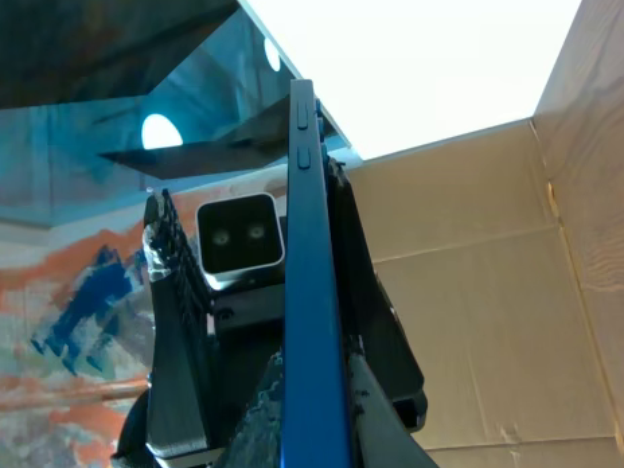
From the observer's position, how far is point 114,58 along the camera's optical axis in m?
0.74

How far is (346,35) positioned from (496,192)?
49.0cm

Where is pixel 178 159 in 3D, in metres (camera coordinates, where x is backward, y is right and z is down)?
(-1.025, -0.317, -0.177)

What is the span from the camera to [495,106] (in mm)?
798

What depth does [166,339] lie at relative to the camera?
122 millimetres

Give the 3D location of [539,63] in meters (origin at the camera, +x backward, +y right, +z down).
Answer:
(-0.670, 0.349, -0.261)

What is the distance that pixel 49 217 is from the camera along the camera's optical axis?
3.991 ft

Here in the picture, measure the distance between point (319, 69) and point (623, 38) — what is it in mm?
353

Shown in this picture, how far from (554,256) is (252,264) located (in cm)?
78.9

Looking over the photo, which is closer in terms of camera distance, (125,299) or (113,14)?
(113,14)

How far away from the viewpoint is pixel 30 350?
3.814 ft

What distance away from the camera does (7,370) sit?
117.7 cm

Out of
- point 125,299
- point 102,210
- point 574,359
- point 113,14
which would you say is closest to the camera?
point 113,14

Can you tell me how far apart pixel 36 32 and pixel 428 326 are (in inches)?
34.25

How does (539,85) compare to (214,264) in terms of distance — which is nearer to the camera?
(214,264)

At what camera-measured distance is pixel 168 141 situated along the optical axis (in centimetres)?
96.1

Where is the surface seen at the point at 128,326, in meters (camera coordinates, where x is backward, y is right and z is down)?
(-1.081, -0.460, 0.231)

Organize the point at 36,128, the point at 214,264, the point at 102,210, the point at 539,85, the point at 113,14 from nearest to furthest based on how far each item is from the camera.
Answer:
the point at 214,264 < the point at 113,14 < the point at 539,85 < the point at 36,128 < the point at 102,210

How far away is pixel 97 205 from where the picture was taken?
3.884ft

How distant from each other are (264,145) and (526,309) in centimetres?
65.1

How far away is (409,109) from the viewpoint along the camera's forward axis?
2.518 feet

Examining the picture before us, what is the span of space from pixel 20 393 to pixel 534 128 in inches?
55.59

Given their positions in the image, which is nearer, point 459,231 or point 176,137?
point 459,231
